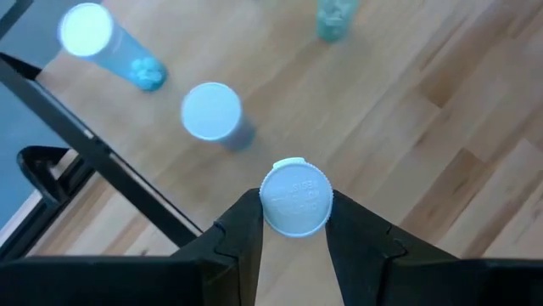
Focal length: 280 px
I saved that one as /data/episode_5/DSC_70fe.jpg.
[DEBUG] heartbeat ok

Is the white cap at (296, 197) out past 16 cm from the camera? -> No.
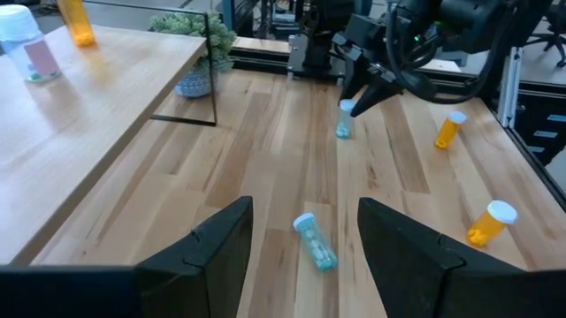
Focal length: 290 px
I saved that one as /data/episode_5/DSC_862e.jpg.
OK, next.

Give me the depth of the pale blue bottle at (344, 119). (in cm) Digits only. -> 46.5
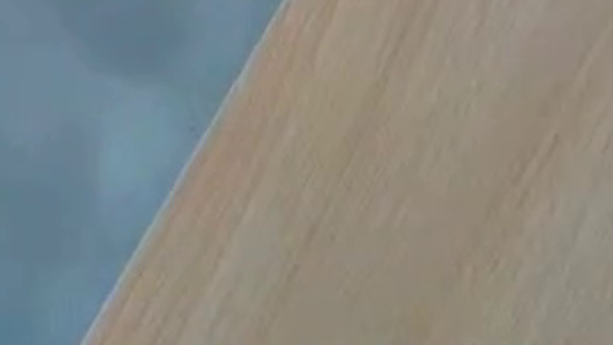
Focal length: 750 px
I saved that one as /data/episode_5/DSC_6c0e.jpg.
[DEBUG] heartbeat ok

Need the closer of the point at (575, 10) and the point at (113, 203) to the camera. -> point at (575, 10)
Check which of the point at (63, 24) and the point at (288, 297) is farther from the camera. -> point at (63, 24)
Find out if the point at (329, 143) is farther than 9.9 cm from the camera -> Yes.
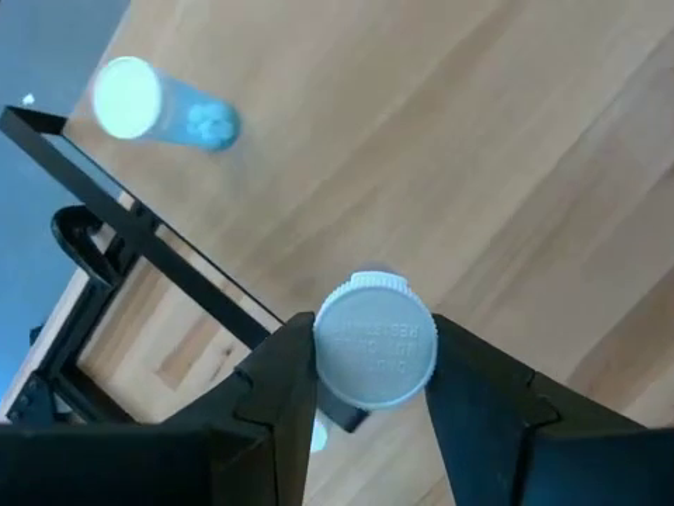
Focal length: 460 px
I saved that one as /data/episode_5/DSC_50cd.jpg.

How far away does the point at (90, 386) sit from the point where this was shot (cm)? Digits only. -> 41.7
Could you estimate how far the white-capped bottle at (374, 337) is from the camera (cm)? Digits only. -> 9.5
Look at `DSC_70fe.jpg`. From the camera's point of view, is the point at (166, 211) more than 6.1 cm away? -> Yes.
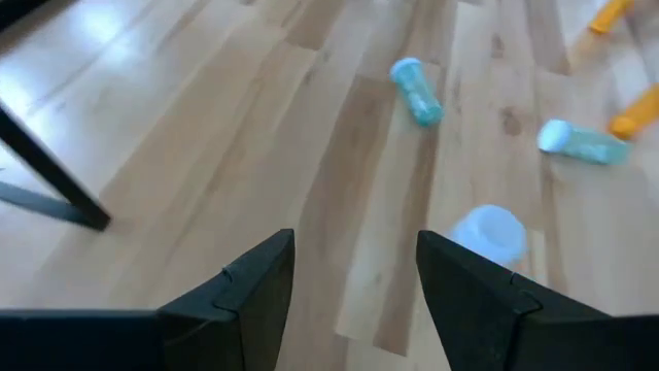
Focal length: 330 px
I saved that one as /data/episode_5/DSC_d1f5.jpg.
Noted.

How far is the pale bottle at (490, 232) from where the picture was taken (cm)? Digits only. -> 17.4
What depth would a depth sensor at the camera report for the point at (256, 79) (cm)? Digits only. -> 30.4
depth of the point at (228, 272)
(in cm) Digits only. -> 7.3
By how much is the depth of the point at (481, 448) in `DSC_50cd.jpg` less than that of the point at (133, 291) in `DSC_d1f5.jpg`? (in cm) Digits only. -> 12.4
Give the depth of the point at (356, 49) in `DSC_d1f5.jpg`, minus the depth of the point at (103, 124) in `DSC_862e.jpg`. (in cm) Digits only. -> 10.5
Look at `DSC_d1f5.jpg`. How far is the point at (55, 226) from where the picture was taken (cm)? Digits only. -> 21.2
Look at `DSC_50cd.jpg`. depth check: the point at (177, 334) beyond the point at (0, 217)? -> No.
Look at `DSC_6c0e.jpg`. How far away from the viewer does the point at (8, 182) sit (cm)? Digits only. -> 103.5
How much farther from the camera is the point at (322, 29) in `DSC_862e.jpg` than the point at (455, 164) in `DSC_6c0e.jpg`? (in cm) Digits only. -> 39.0
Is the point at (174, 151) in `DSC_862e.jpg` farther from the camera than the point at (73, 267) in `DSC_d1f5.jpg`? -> Yes.
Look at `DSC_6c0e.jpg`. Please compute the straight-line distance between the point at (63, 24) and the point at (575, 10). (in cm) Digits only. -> 102.6
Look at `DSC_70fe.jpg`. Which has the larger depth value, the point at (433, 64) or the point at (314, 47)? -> point at (433, 64)
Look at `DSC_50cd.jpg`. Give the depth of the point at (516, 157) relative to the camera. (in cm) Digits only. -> 17.8
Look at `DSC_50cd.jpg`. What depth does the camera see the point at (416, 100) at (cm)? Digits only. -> 18.5
